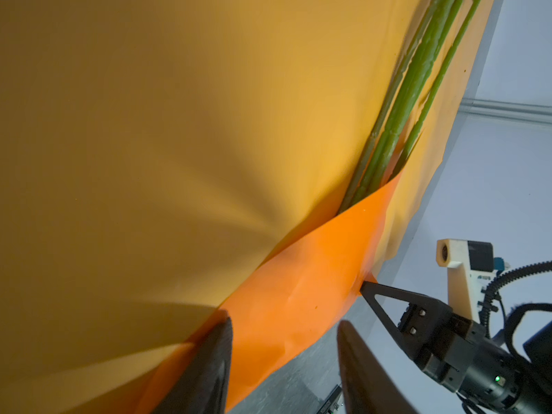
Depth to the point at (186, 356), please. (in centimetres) ~8.8 cm
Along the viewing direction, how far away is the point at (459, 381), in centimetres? ~21.4 cm
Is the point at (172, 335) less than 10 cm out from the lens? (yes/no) yes
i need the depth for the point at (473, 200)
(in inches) ~23.6 in
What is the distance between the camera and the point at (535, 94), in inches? ~21.1 in
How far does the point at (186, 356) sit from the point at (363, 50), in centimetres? ~13.2 cm
